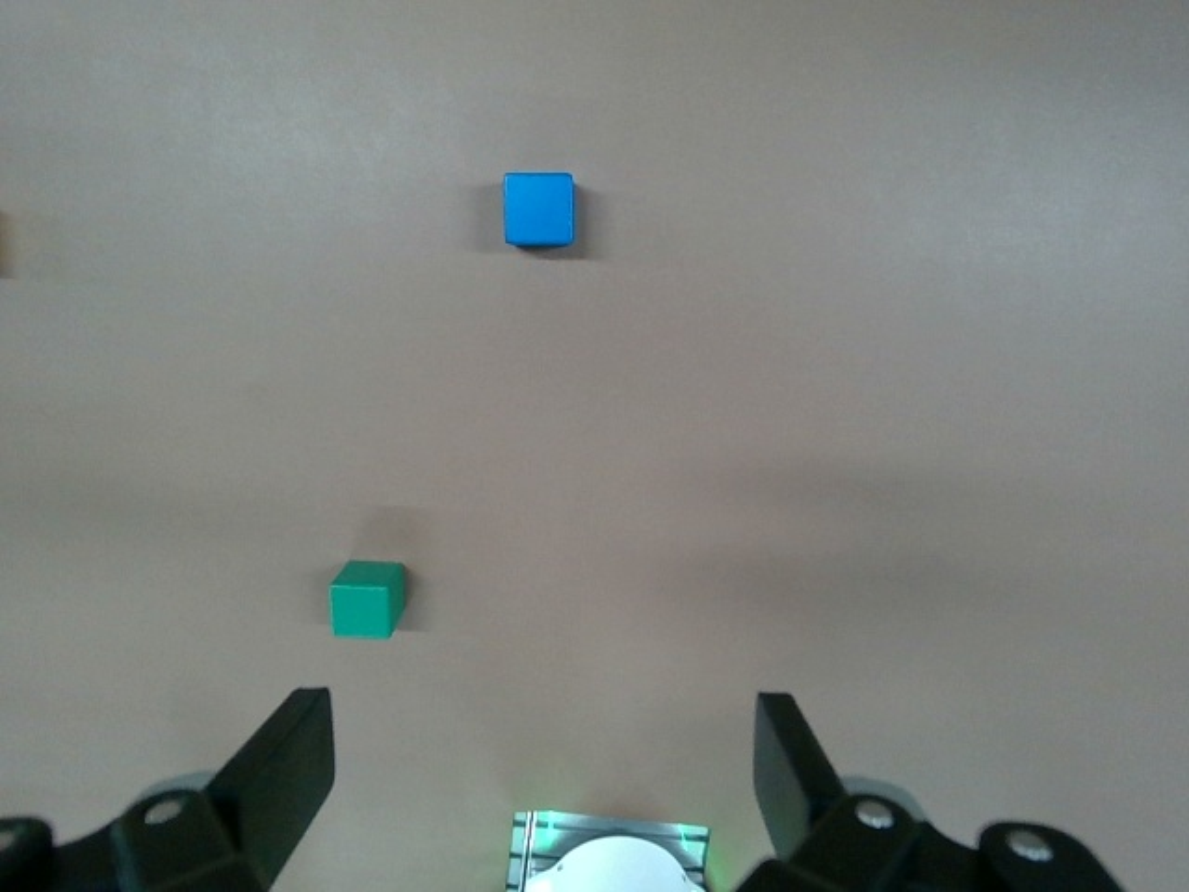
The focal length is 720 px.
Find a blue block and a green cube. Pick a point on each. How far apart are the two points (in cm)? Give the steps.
Blue block: pixel (539, 199), depth: about 51.8 cm
Green cube: pixel (368, 586), depth: about 59.7 cm
Gap across the image: about 33.0 cm
Depth gap = 59.7 - 51.8 = 7.9 cm
Total distance = sqrt(gap across the image^2 + depth gap^2) = sqrt(33.0^2 + 7.9^2) = 33.9 cm
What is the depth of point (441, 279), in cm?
57.8
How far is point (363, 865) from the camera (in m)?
0.724
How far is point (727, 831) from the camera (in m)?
0.721
